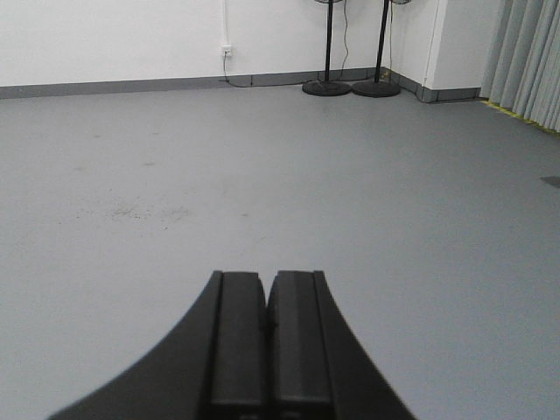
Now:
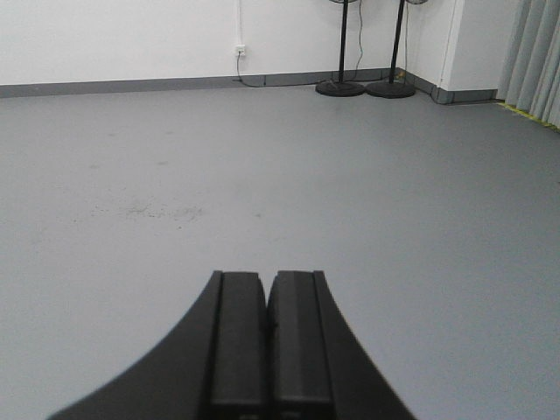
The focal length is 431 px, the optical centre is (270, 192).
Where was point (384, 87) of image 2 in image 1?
[370, 86]
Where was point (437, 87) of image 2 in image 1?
[422, 86]
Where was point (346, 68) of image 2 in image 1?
[331, 68]
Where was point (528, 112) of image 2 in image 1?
[511, 110]
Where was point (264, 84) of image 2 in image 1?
[251, 84]
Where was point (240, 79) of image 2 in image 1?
[226, 79]
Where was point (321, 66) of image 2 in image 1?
[307, 66]
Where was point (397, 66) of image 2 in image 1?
[382, 65]
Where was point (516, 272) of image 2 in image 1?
[499, 267]
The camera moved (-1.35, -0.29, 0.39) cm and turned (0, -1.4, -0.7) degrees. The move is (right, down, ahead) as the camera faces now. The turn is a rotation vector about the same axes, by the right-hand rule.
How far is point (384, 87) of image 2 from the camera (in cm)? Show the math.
Match in image 1: (370, 86)
Lens distortion: small
With the camera's turn undone = (370, 86) rotated by (0, 1.4, 0.7) degrees = (382, 87)
Shift in x = 382 - 384 = -2 px, too small to triangulate
Depth ≈ 350.7 cm
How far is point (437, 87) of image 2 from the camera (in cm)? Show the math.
Match in image 1: (422, 86)
Lens distortion: small
With the camera's turn undone = (422, 86) rotated by (0, 1.4, 0.7) degrees = (435, 87)
Shift in x = 435 - 437 = -2 px, too small to triangulate
Depth ≈ 323.4 cm
